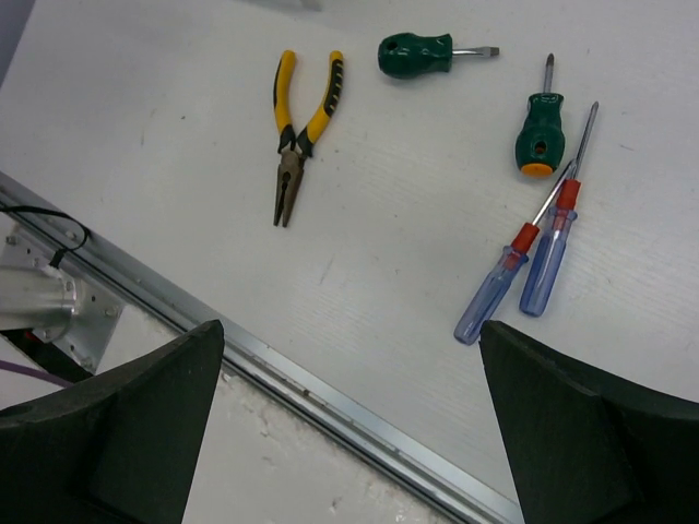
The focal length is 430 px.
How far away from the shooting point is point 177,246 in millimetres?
436

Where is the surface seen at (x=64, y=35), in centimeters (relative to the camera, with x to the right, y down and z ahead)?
(-35.6, -28.2, 52.1)

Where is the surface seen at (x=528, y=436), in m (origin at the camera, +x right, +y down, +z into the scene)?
(0.044, 0.043, 0.108)

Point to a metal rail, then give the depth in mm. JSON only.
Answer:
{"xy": [329, 394], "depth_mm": 370}

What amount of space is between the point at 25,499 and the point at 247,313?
0.345m

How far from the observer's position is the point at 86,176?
488 millimetres

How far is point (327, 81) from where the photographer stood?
0.395 meters

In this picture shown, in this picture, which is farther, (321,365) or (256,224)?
(256,224)

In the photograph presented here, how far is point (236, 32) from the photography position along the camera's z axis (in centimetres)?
43.4

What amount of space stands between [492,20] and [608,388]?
0.354 meters

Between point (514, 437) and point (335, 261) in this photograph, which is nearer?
point (514, 437)

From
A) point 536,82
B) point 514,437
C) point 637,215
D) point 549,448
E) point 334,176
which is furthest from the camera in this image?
point 334,176

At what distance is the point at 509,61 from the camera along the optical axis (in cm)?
34.2

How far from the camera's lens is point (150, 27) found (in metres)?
0.474

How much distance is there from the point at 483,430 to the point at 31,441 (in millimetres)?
317

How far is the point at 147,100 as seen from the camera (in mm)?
466

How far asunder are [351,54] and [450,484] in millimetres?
375

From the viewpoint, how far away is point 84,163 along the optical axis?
1.611 feet
